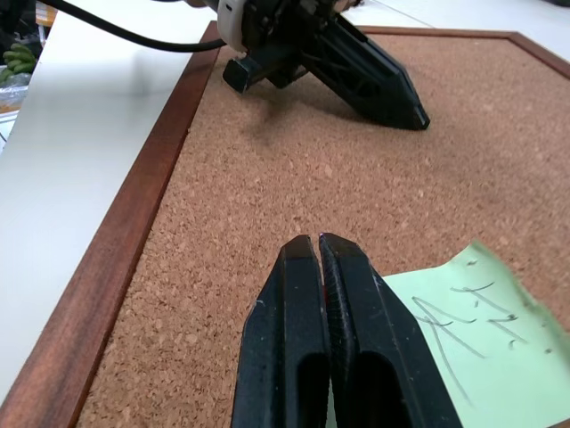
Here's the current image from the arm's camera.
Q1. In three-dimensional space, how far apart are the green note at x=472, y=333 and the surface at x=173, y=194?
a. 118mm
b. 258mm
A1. a

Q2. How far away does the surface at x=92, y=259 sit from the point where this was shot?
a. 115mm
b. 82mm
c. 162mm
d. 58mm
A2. a

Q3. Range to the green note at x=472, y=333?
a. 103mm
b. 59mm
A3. a

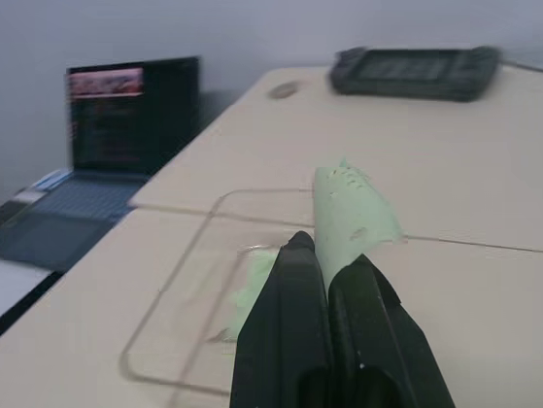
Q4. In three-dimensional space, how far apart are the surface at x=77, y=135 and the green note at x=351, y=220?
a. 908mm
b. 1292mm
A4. a

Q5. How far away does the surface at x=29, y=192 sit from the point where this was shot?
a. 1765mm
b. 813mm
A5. b

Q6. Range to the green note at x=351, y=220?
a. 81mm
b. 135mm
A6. a

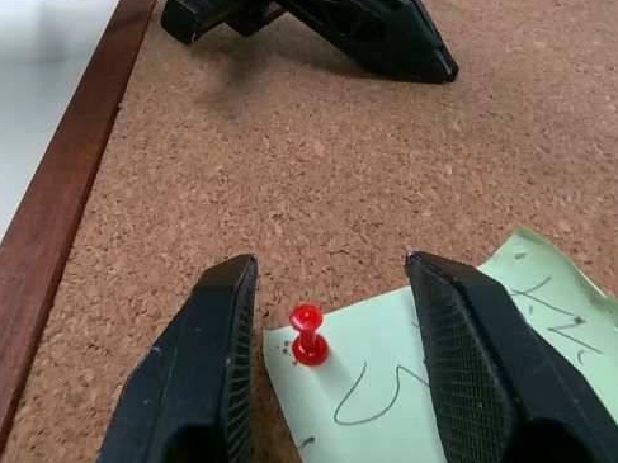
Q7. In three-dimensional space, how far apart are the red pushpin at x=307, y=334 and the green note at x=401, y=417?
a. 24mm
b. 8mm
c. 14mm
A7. a

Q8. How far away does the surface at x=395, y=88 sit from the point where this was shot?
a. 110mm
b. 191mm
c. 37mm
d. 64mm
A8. b

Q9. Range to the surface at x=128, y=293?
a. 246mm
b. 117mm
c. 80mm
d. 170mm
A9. b

